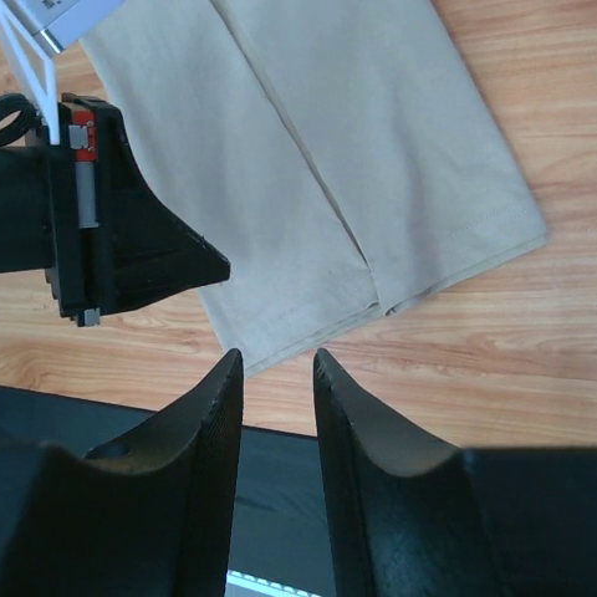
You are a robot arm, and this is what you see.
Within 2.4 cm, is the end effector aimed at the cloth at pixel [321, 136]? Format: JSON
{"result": false}
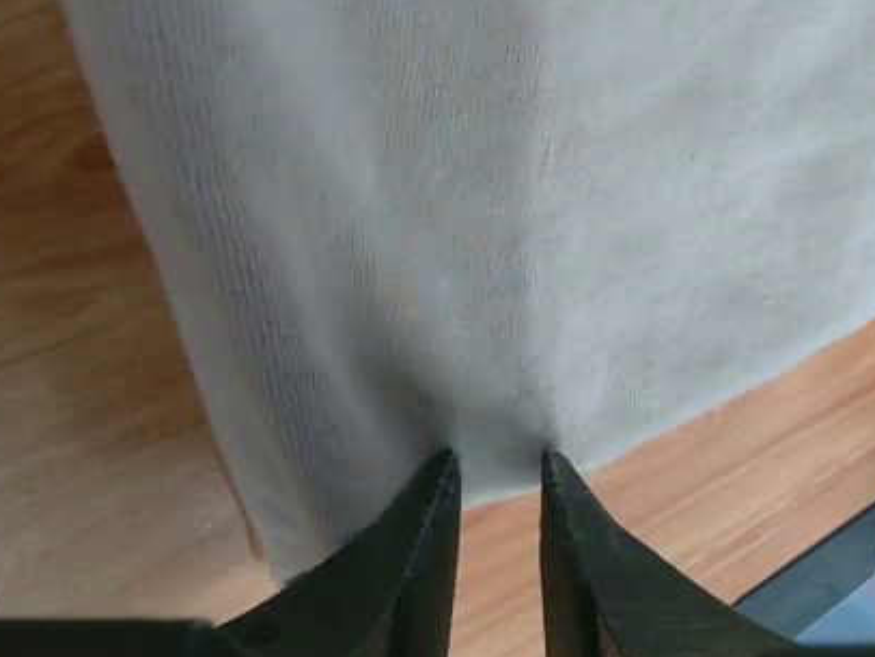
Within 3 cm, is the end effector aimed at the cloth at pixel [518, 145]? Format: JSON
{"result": false}
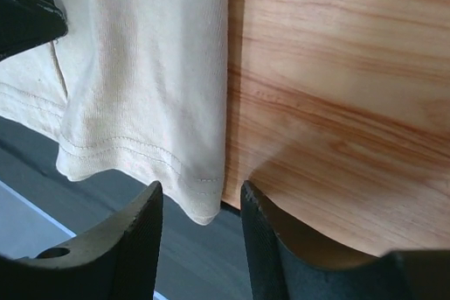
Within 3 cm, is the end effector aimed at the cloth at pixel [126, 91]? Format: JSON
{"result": false}
